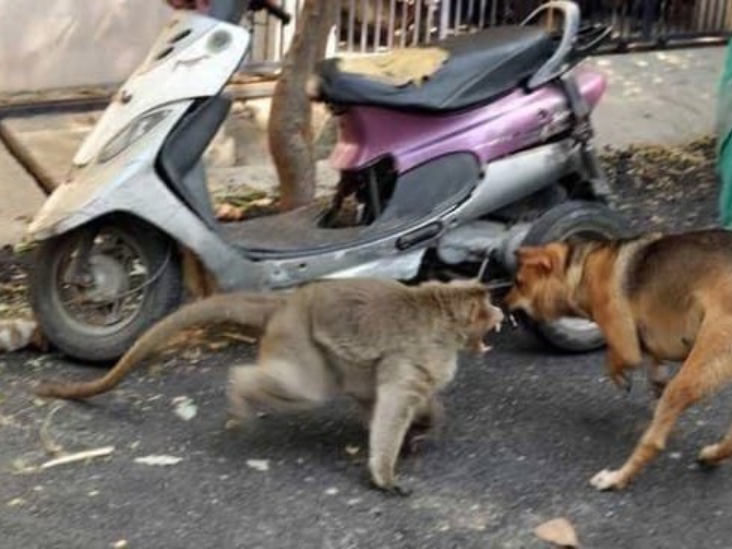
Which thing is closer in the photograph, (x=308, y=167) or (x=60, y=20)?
(x=308, y=167)

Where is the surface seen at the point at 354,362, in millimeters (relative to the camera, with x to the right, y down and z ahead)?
(-36, 281, 4685)

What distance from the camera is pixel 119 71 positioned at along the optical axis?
28.3 ft

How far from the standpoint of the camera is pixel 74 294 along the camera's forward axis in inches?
216

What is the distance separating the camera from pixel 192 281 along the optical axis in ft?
18.1

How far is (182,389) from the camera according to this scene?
538 centimetres

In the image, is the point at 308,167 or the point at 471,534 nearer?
the point at 471,534

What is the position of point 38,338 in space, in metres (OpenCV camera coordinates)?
(-1.25, 0.24, 5.58)

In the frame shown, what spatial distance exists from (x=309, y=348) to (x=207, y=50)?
1.33 m

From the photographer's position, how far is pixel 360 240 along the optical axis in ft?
18.3

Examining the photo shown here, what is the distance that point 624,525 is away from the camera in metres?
4.54

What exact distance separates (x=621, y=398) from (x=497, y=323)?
0.86 m

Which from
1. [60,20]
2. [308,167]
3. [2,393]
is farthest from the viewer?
[60,20]

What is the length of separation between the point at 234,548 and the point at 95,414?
1.04 meters

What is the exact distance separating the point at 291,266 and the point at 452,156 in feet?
2.51

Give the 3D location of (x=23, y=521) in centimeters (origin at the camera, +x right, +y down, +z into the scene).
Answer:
(-103, 74, 443)

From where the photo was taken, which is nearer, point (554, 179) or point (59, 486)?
point (59, 486)

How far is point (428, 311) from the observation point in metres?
4.74

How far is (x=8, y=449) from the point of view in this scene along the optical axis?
4894mm

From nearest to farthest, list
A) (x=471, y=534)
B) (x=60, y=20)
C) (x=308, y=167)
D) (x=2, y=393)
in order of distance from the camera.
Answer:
(x=471, y=534)
(x=2, y=393)
(x=308, y=167)
(x=60, y=20)

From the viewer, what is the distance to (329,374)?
4.74 m

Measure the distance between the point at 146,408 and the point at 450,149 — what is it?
1541mm

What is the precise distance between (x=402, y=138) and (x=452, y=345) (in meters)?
1.21
